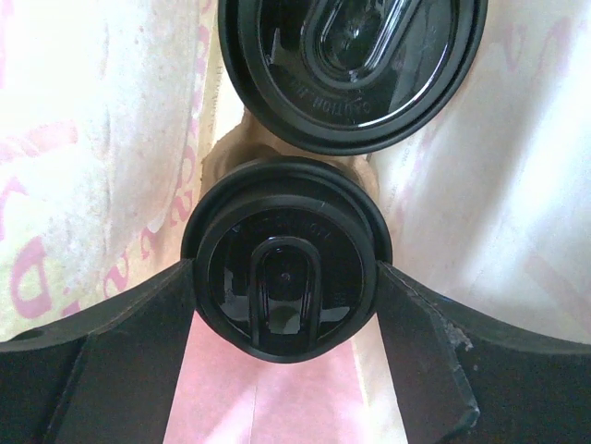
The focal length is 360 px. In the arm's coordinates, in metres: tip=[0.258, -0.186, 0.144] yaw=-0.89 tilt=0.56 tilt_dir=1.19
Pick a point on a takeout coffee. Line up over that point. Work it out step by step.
Takeout coffee: at (283, 264)
Where the gripper would land: (284, 269)
Error right in the picture ≈ 0.002 m
Error up in the picture ≈ 0.005 m
Picture right, in the arm's axes = (cos(yaw), sin(yaw)) = (cos(-0.89), sin(-0.89)) = (0.629, -0.777)
Picture up, in the arm's axes = (-sin(yaw), cos(yaw)) = (0.777, 0.629)
Move = error right × picture right + error up × picture up = 0.002 × (0.629, -0.777) + 0.005 × (0.777, 0.629) = (0.005, 0.002) m
Target = tip + move = (0.258, -0.186) + (0.005, 0.002) = (0.263, -0.184) m
Length of the move = √(0.005² + 0.002²) = 0.005 m
Lined up before the move (within 0.02 m)? 0.005 < 0.02, so yes
